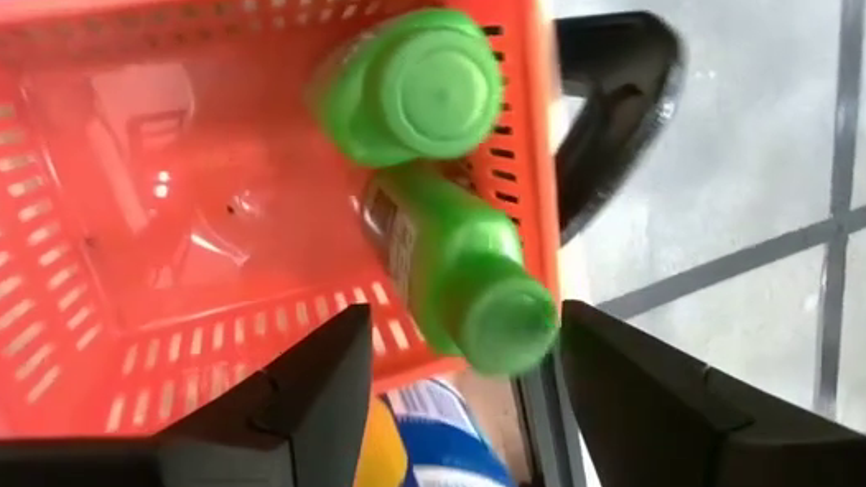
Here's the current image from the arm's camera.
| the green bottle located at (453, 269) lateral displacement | 4 millimeters to the left |
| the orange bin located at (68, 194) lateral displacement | 120 millimeters to the left |
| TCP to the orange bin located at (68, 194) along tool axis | 60 millimeters |
